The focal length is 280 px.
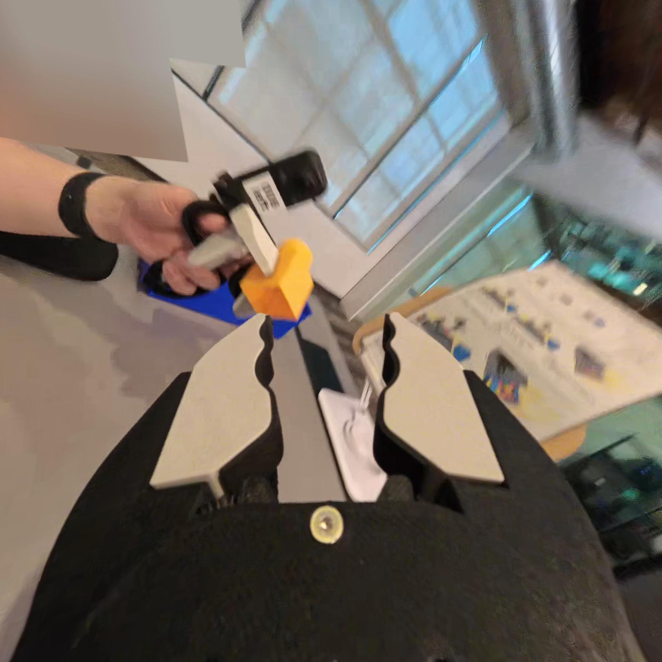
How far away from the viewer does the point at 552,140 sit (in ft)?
8.526

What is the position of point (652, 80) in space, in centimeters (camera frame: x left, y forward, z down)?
(-264.4, 228.2, -205.5)

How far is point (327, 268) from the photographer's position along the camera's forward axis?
142.40 inches

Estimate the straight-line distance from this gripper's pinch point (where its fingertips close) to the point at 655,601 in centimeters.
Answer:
87.5

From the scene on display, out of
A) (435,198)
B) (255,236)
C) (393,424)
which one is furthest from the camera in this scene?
(435,198)

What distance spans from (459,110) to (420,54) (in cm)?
69.4

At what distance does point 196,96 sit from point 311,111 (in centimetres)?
94.4

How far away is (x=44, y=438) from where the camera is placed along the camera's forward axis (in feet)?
0.793

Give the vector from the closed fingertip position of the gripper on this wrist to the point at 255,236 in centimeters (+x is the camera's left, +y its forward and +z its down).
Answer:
(4.7, 3.4, -5.5)

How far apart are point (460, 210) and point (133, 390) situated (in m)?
3.654

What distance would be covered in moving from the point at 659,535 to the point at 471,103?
5995mm

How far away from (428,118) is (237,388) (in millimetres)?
3672

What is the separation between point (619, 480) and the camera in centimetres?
439.6

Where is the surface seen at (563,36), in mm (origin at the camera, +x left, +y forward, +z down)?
(-1653, 1977, -2097)

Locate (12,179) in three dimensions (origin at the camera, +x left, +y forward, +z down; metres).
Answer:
(0.296, 0.258, -0.141)

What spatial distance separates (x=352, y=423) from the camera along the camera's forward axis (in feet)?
1.943

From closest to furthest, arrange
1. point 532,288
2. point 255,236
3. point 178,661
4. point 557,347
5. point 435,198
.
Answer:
point 178,661
point 255,236
point 557,347
point 532,288
point 435,198

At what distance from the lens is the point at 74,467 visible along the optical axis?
24.2 cm

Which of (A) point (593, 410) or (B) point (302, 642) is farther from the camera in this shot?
(A) point (593, 410)

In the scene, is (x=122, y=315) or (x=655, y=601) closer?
(x=122, y=315)

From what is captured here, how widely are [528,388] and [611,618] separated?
0.431m

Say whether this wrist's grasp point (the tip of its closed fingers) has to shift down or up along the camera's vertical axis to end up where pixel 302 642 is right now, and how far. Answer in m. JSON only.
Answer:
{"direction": "down", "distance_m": 0.049}

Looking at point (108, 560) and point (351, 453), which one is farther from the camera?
point (351, 453)

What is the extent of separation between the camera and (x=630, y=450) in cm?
455.8

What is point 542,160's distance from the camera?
2.852 m

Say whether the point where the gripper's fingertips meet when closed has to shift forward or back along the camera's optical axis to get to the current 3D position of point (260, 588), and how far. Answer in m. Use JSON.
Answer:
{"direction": "back", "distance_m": 0.103}

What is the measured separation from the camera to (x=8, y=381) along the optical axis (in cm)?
25.0
